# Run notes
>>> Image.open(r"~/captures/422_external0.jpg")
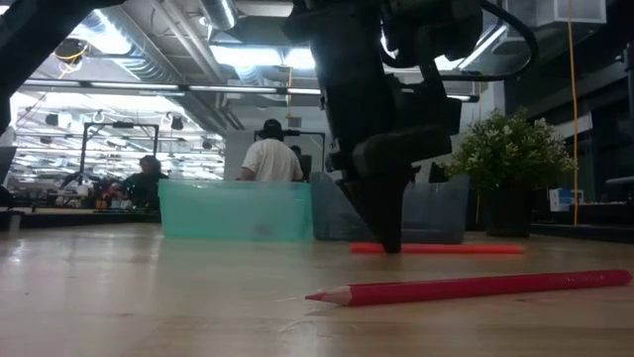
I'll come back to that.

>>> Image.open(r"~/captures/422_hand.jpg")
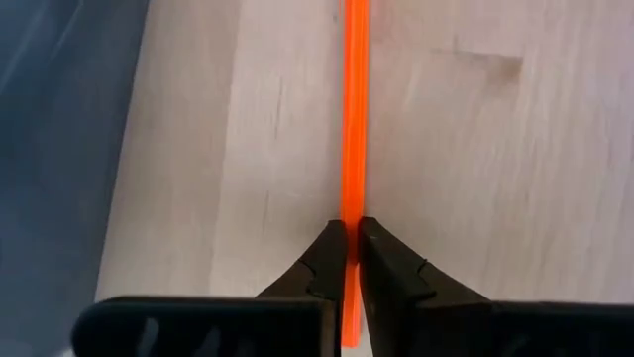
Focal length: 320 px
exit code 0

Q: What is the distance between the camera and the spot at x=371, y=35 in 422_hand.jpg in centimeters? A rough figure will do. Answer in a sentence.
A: The spot at x=371, y=35 in 422_hand.jpg sits about 10 centimeters away.
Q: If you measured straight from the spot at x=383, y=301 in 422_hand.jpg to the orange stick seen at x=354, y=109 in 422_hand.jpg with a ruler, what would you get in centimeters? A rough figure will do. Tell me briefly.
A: Roughly 6 centimeters in a straight line.
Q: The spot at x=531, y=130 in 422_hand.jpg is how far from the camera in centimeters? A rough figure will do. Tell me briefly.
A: 10 centimeters or so.
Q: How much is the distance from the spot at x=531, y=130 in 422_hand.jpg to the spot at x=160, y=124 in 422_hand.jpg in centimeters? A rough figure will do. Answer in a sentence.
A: That's roughly 12 centimeters.
